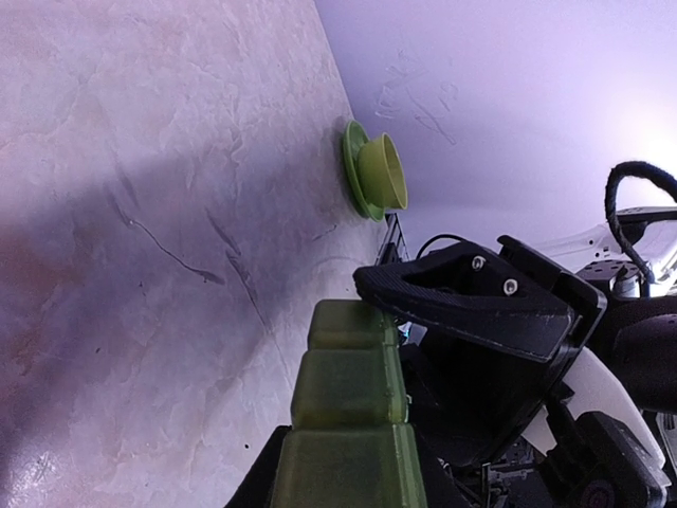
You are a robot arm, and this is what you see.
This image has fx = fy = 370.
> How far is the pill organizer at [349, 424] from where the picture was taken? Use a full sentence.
The z-distance from the camera to the pill organizer at [349, 424] is 6.8 cm.
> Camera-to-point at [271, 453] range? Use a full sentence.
The range from the camera to the point at [271, 453] is 7.6 cm.
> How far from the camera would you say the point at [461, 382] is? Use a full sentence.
Measured from the camera, the point at [461, 382] is 16.5 cm away.
